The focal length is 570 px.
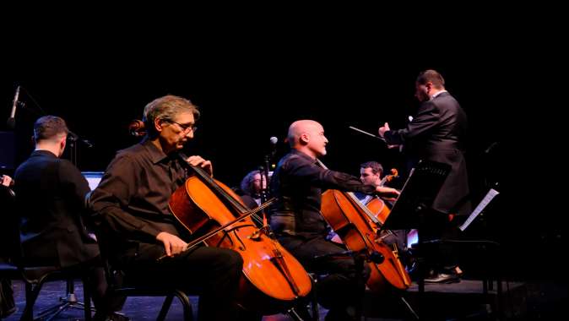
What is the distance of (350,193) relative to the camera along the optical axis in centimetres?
402

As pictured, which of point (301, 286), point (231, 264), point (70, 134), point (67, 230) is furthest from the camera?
point (70, 134)

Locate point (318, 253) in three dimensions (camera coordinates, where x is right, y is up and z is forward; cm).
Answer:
(21, -58, 358)

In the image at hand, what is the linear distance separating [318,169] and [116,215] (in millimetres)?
1480

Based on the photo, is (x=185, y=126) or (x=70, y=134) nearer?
(x=185, y=126)

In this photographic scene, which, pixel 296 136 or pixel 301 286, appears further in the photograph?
pixel 296 136

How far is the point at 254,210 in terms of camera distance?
2.75 meters

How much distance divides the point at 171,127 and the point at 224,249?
0.74 m

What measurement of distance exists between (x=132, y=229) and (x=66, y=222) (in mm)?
1348

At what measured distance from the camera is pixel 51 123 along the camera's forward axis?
13.5ft

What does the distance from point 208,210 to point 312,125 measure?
1577 mm

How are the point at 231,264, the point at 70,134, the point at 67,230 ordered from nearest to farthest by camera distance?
the point at 231,264 → the point at 67,230 → the point at 70,134

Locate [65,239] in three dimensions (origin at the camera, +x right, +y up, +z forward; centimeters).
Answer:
(-135, -49, 354)

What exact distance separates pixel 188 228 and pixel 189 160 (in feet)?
1.41

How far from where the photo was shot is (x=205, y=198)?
2656mm

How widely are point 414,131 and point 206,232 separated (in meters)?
2.58

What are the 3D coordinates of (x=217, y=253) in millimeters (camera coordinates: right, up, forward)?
(-287, -399, 2453)

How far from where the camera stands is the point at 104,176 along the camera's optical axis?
2.60 meters

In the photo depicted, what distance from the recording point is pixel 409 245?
6246 mm

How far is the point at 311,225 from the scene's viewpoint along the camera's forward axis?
3.74 m

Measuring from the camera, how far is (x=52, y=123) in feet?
13.5

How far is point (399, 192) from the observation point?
351 cm
